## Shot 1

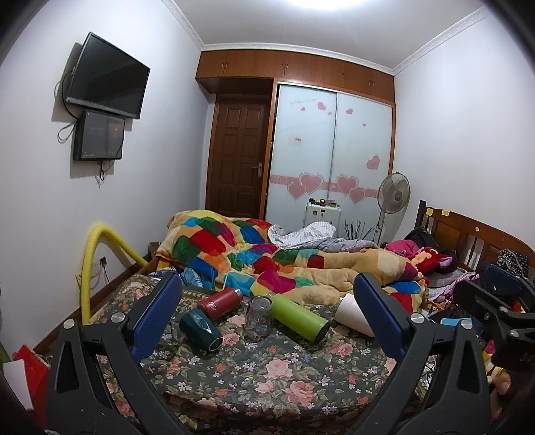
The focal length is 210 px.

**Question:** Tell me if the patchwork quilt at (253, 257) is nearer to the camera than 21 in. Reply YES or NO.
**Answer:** NO

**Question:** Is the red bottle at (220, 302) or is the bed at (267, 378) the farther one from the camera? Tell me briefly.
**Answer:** That's the red bottle.

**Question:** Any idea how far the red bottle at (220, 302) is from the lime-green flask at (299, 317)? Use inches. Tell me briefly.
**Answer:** Best guess: 7.8 in.

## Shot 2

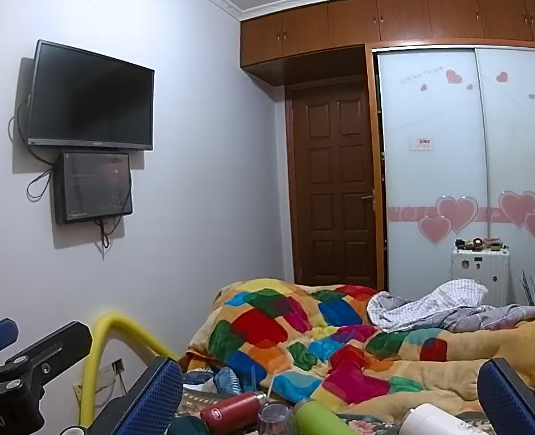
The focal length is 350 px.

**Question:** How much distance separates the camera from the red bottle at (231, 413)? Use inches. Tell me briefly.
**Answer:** Close to 21.7 in.

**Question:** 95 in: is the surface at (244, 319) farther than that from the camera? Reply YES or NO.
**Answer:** NO

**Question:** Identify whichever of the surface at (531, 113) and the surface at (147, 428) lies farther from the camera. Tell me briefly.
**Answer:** The surface at (531, 113) is further away.

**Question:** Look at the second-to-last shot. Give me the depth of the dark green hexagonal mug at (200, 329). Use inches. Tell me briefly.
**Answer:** 14.5 in.

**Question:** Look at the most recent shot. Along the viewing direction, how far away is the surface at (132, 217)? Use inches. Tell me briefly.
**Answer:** About 67.0 in from the camera.

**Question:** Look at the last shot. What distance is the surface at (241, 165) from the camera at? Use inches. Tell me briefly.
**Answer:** Looks like 107.7 in.

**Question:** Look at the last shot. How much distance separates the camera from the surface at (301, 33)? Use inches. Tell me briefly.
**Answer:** That's 96.5 in.

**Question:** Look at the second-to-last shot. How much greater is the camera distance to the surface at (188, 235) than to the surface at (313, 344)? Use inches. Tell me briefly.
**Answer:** 21.2 in, approximately.

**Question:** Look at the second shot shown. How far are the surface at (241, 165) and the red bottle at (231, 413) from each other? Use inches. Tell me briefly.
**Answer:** Roughly 90.9 in in a straight line.

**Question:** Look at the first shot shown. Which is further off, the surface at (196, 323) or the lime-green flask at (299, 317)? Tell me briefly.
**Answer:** The lime-green flask at (299, 317), by depth.

